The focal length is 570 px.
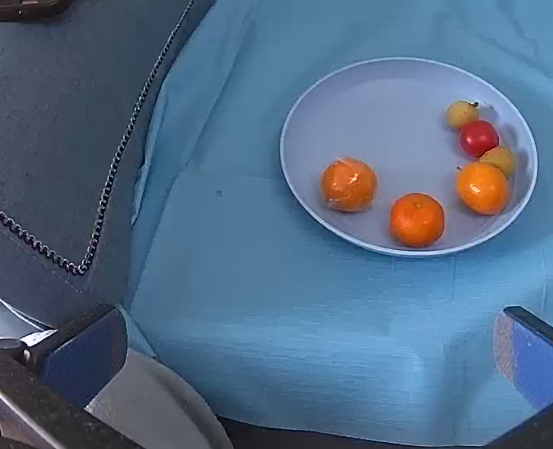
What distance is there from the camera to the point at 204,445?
34.1 cm

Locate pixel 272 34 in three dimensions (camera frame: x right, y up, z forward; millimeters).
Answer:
(-6, 187, 537)

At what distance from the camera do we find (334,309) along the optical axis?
36.9 cm

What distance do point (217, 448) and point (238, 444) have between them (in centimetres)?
1.8

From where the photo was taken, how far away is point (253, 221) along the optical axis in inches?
16.43

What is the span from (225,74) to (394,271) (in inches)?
10.02

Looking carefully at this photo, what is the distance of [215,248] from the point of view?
409 millimetres

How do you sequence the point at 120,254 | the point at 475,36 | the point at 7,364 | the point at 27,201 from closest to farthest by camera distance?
1. the point at 7,364
2. the point at 27,201
3. the point at 120,254
4. the point at 475,36

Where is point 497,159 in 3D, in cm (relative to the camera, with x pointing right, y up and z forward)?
(16.5, 4.7, 39.8)

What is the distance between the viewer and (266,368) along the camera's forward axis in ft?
1.176

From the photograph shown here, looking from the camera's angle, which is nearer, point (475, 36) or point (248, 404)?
point (248, 404)

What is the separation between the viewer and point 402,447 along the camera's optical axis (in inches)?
12.90

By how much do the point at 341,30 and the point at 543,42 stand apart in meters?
0.205

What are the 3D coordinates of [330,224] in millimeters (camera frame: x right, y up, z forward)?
(38, 0, 400)

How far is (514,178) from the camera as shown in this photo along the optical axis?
0.400m

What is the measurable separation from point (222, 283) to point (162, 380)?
0.081 m

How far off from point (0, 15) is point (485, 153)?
36.9cm

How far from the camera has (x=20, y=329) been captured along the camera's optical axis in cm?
34.1

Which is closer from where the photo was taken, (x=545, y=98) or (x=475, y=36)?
(x=545, y=98)

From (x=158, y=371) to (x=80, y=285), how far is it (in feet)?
0.245

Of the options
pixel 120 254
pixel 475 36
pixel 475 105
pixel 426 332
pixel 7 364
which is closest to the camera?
pixel 7 364

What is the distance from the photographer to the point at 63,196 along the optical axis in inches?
13.65

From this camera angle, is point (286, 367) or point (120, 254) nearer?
point (286, 367)
